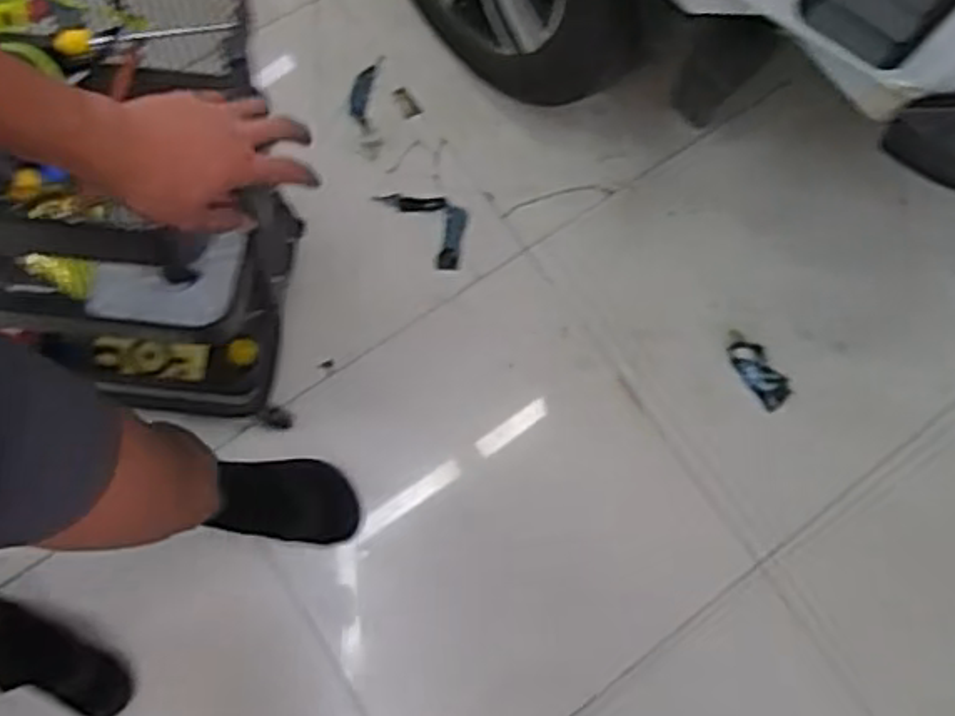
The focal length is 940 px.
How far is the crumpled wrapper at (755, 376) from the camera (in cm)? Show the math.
Endpoints: (731, 341), (783, 406)
Physical size ~ 13.5 cm
Apparent size = sqrt((783 - 731)**2 + (406 - 341)**2) = 83 px
Depth = focal length * physical size / apparent size = 940 * 13.5 / 83 = 152.9 cm
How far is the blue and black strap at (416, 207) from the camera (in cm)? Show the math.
Endpoints: (389, 193), (457, 271)
Physical size ~ 17.6 cm
Apparent size = sqrt((457 - 389)**2 + (271 - 193)**2) = 103 px
Depth = focal length * physical size / apparent size = 940 * 17.6 / 103 = 160.6 cm
